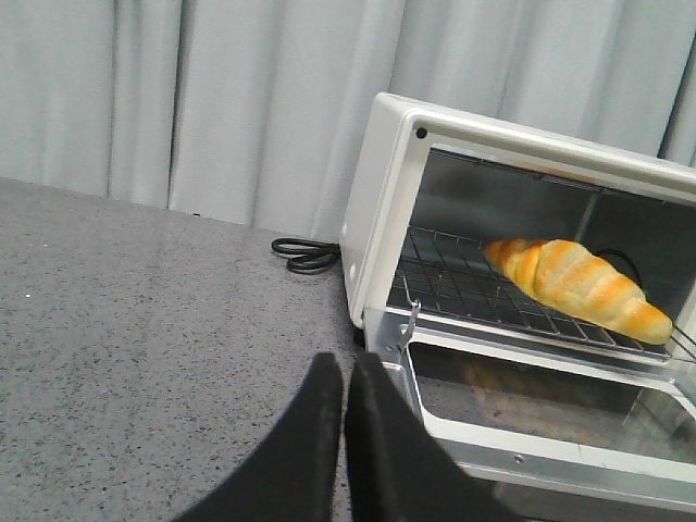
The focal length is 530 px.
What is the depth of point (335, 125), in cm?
67.4
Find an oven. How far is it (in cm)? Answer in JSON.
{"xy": [569, 413], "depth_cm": 43.3}
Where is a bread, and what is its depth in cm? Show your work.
Pixel: (557, 272)
Edges: (566, 314), (595, 256)
Apparent size = sqrt((595 - 566)**2 + (314 - 256)**2) = 65 px
True size ~ 5.2 cm
Depth = focal length * true size / apparent size = 530 * 5.2 / 65 = 42.4 cm
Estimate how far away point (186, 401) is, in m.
0.343
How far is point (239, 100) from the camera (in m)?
0.645
